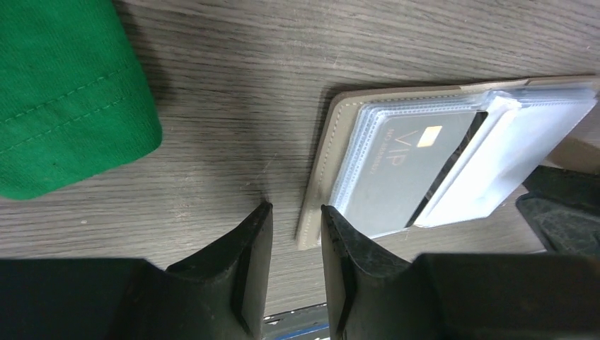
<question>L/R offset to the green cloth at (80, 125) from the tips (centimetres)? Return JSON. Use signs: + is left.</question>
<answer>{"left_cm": 5.2}</answer>
